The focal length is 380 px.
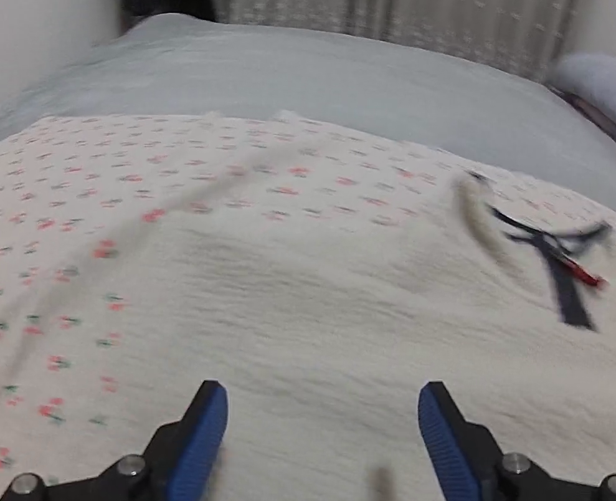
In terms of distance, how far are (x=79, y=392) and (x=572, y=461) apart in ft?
0.810

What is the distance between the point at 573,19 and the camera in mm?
1605

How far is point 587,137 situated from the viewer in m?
0.768

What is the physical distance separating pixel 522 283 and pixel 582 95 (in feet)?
3.929

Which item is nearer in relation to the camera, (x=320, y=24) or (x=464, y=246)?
(x=464, y=246)

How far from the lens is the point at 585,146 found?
0.690 meters

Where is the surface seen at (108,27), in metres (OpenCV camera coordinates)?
(-0.966, -1.111, 1.428)

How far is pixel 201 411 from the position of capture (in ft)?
0.316

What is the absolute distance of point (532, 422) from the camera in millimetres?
142

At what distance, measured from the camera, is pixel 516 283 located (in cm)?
24.0

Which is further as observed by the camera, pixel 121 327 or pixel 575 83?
pixel 575 83

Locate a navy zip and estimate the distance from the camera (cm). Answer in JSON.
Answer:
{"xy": [565, 289], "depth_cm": 23.7}

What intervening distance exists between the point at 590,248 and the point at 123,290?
1.248 feet

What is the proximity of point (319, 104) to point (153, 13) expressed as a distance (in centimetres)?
163.4

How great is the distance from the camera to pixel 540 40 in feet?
5.728

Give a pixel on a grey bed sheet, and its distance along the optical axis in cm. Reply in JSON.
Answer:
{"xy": [338, 80], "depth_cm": 67.1}

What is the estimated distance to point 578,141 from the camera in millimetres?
696

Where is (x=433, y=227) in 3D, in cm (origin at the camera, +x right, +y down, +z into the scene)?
(9.2, -1.9, 27.2)

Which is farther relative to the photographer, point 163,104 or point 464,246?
point 163,104

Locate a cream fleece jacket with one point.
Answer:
(369, 305)
